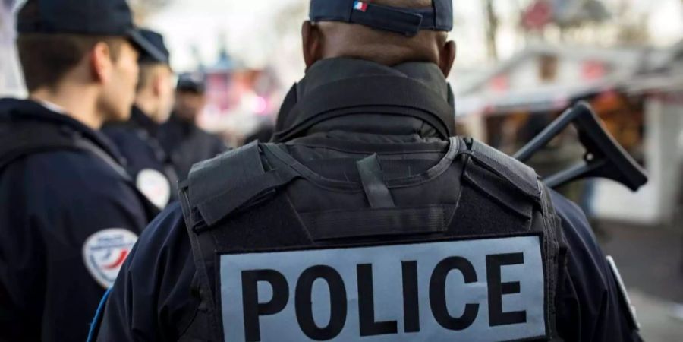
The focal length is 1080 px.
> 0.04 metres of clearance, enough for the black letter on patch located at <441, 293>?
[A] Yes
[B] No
[B]
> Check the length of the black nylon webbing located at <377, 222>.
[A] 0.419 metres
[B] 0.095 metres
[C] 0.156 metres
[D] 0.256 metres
[C]
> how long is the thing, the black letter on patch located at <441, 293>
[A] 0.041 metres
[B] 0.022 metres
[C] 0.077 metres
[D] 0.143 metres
[C]
